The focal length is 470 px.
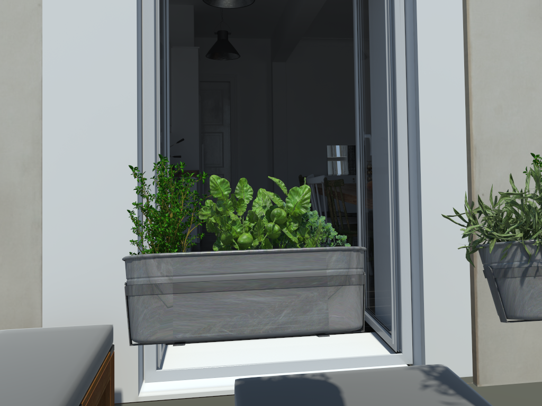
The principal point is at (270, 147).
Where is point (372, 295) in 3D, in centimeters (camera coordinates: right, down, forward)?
(232, 339, 1067)

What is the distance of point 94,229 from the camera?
1864 mm

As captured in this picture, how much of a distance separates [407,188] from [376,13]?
1144 centimetres

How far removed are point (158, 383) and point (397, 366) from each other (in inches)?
41.6

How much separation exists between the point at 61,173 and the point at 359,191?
1609 millimetres

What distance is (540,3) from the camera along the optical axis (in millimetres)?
2045

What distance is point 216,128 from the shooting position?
7954 millimetres

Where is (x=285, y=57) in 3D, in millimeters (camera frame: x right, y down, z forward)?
(236, -1462, 7547)

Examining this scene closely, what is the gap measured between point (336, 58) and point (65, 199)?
689 cm

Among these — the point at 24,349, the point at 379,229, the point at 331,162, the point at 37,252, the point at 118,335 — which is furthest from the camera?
the point at 379,229

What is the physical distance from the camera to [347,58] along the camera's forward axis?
823cm

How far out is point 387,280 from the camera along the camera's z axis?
11.8 m

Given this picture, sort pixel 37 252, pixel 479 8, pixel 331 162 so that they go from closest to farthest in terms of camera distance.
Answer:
1. pixel 37 252
2. pixel 479 8
3. pixel 331 162

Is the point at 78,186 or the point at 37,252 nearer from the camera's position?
the point at 37,252

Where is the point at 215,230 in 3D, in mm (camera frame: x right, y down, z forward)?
(-117, 174, 982)

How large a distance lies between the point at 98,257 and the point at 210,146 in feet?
20.0

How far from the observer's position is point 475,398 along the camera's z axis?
112cm

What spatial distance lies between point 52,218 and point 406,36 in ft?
5.68

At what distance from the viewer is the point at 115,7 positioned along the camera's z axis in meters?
1.90

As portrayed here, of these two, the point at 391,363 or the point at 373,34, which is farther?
the point at 373,34

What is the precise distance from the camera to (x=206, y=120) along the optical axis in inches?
312

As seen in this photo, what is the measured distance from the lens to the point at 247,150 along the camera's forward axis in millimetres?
7955

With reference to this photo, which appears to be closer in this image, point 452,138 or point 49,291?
point 49,291
